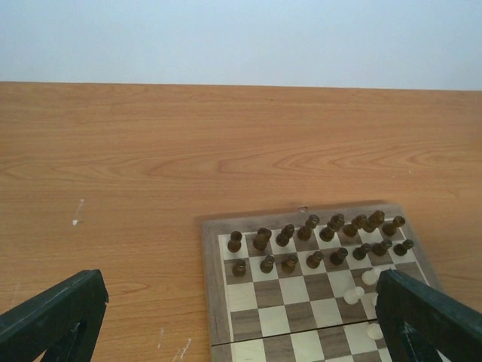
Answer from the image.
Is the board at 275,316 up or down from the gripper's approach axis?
down

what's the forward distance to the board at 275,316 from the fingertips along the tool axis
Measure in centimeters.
around 15.8cm

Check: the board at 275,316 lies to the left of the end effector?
no

